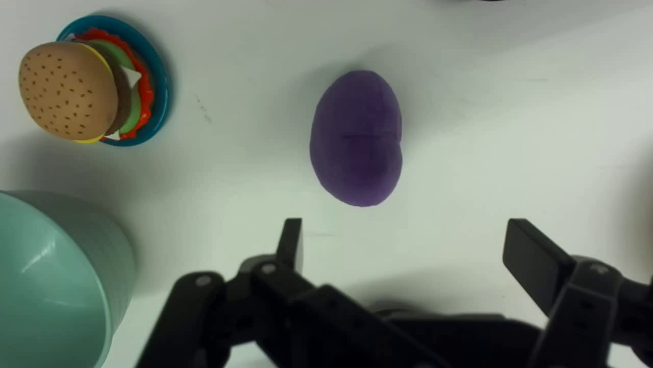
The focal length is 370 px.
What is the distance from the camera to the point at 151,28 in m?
0.285

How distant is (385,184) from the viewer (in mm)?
224

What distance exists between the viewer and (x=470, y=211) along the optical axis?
291 millimetres

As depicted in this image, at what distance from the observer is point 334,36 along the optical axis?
0.268 meters

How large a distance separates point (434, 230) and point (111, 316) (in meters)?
0.248

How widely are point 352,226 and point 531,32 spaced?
0.616ft

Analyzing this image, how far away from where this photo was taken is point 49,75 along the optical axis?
235 mm

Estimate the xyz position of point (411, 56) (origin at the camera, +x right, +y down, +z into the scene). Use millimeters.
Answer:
(59, -91, 265)

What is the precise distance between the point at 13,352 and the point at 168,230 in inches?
6.05

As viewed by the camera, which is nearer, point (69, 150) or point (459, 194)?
point (459, 194)

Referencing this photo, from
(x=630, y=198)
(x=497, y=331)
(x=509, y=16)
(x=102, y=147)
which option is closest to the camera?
(x=497, y=331)

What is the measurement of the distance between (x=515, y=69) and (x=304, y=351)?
24.3cm

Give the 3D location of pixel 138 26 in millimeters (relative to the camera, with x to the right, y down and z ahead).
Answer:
(-145, -121, 286)

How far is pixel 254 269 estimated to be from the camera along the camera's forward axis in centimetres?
11.4

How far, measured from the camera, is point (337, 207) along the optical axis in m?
0.306

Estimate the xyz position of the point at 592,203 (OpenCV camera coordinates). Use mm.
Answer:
(195, 13, 276)

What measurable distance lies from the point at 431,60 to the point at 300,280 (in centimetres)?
20.9

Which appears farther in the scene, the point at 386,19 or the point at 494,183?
the point at 494,183

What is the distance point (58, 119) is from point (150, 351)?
0.225 meters

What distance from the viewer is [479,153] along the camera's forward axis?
0.911 ft

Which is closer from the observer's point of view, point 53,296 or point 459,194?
point 459,194

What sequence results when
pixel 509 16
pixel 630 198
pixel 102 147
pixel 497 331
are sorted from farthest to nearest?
1. pixel 102 147
2. pixel 630 198
3. pixel 509 16
4. pixel 497 331

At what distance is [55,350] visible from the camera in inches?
12.47
